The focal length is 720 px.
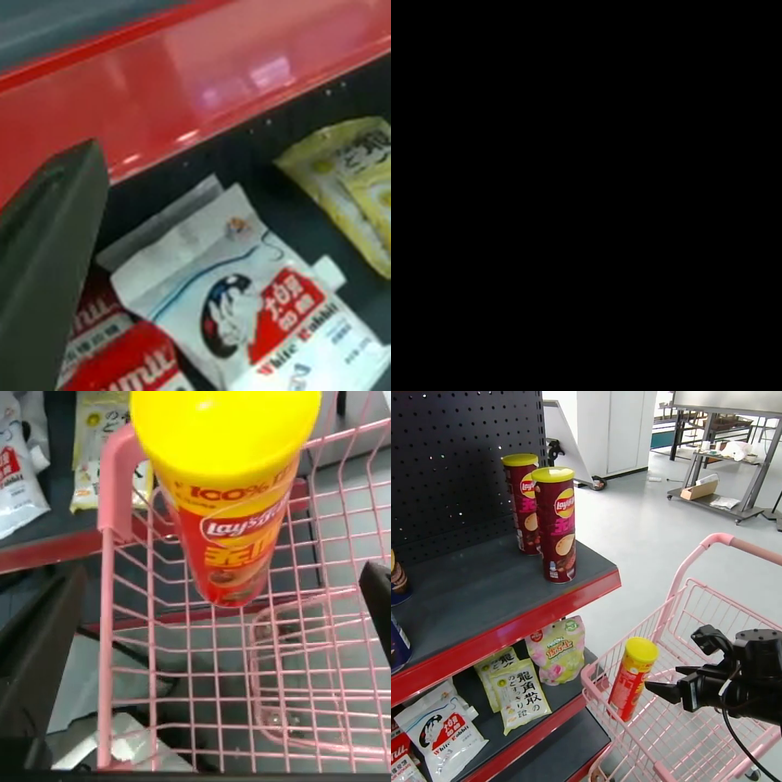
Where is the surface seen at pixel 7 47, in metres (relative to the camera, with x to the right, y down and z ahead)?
(-0.047, -0.038, 0.199)

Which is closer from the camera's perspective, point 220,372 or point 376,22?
point 376,22

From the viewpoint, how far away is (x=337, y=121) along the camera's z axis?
0.751m

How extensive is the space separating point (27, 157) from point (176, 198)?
19.05 inches

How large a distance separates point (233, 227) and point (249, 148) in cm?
12.1

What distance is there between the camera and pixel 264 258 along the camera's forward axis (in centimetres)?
59.5

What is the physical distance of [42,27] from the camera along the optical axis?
20.3 cm

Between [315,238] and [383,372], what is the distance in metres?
0.149

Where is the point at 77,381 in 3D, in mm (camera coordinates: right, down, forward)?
(-81, 134, 547)

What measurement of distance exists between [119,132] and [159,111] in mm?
13

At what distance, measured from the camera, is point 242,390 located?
53.6 centimetres

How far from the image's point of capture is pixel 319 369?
54.3cm

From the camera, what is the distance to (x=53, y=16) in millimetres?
205

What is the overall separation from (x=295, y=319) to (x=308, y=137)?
0.241 metres

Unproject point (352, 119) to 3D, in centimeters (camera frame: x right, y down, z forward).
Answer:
(16.7, -8.0, 75.0)

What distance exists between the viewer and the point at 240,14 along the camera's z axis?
0.221m

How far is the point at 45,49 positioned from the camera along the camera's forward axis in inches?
7.98

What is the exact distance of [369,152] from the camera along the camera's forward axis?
706 millimetres

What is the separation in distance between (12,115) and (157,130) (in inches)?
1.58
